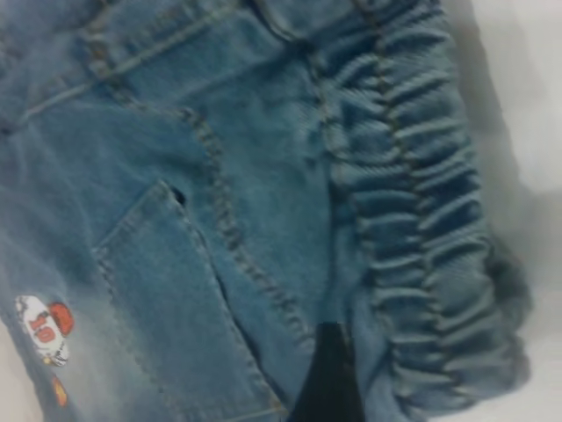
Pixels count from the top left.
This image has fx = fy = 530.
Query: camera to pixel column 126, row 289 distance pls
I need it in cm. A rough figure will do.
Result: Approximately 30 cm.
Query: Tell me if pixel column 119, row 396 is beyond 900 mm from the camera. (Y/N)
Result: N
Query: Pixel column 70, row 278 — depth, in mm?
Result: About 334 mm from the camera.
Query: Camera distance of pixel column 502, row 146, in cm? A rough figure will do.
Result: The depth is 17 cm.
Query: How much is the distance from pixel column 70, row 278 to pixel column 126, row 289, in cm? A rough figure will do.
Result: Close to 5 cm.
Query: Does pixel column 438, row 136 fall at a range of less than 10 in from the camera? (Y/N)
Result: Y
